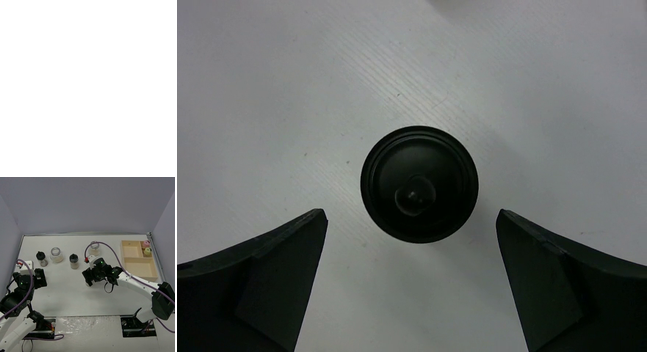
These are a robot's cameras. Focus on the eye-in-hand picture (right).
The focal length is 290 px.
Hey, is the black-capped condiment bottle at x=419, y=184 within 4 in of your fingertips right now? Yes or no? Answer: yes
